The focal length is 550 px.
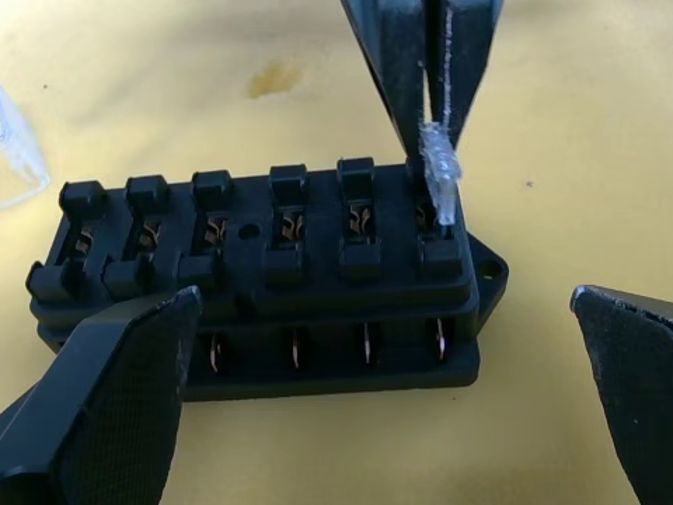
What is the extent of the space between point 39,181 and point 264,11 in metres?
0.100

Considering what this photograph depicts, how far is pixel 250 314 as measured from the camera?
0.104 metres

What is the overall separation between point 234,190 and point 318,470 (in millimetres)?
59

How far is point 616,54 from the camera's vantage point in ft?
0.549

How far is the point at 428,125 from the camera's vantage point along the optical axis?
102mm

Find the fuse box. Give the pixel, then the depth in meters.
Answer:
(267, 278), 0.100 meters

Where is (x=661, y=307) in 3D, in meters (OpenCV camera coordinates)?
(0.048, 0.008, 0.080)

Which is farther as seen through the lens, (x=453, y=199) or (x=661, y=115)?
(x=661, y=115)

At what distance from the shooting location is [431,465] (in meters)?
0.102

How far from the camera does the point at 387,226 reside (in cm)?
10.6

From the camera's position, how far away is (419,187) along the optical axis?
0.109 metres

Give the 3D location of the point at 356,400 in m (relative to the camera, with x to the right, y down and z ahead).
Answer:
(0.004, 0.030, 0.112)

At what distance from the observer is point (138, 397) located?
73 mm

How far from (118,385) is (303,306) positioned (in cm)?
4.1

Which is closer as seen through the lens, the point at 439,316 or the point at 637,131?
the point at 439,316

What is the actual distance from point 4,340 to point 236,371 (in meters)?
0.063

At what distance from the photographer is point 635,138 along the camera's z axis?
0.478 feet

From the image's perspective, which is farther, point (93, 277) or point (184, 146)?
point (184, 146)
